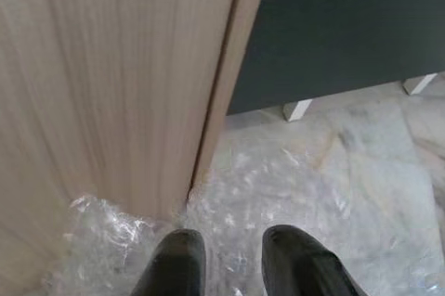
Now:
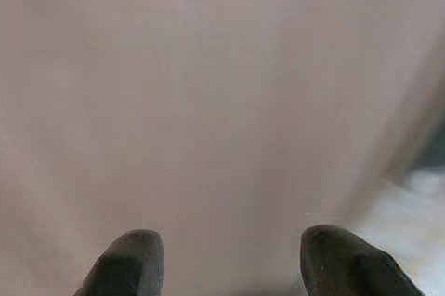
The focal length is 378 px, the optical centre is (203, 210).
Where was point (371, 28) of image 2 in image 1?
out of view
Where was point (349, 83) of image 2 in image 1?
[138, 8]
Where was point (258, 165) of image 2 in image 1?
[64, 110]
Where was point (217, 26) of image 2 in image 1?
out of view
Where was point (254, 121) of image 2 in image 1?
[31, 56]
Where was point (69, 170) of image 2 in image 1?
out of view
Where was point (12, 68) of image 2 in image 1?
out of view
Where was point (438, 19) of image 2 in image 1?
out of view
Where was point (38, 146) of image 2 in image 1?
out of view
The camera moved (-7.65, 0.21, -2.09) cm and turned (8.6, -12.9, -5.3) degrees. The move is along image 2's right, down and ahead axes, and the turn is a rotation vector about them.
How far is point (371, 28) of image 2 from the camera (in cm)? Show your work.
Match in image 1: out of view, so can't triangulate
Depth by eye ≈ 22.1 cm
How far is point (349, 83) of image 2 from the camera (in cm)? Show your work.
Match in image 1: (138, 8)
Lens distortion: small
Corrected for the turn = (138, 8) rotated by (-8.6, 12.9, 5.3) degrees = (240, 76)
Parallax in x = 240 − 349 = -109 px
Pixels from centre = 240 − 203 = 37 px
Depth = (focal length × move right − pixels from centre × move ahead) ÷ parallax = (378 × (-7.65) − 37 × (-2.09)) ÷ (-109) = (-2891.7 − (-77.33)) ÷ (-109) = -2814.37 ÷ (-109) = 25.8 cm
